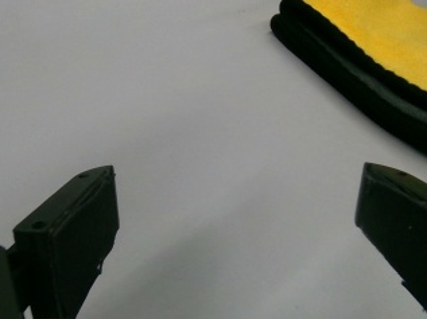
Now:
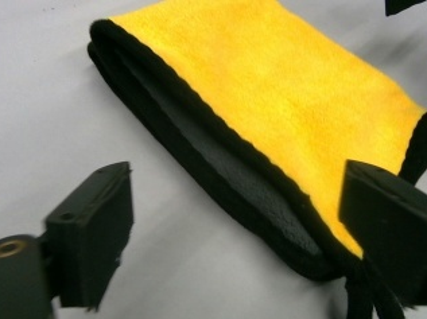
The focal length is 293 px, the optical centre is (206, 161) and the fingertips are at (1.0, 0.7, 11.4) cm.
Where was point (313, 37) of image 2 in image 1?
out of view
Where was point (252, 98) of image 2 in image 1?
[392, 50]
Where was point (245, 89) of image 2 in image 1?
[386, 45]
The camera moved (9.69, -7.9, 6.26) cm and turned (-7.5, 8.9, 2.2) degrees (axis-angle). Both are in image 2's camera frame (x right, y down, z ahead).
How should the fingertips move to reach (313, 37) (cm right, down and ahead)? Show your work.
Match in image 1: out of view, so can't triangulate
Depth ≈ 21.0 cm
Right of the camera = (x − centre x) × depth ÷ focal length = (313 − 206) × 21.0 ÷ 293 = 7.7 cm
Down from the camera = (y − centre y) × depth ÷ focal length = (37 − 161) × 21.0 ÷ 293 = -8.9 cm
From the fingertips = (right, down, depth) − fingertips = (7.7, -8.9, 21.0) − (1.0, 0.7, 11.4) = (6.7, -9.6, 9.6) cm
Between the fingers? no
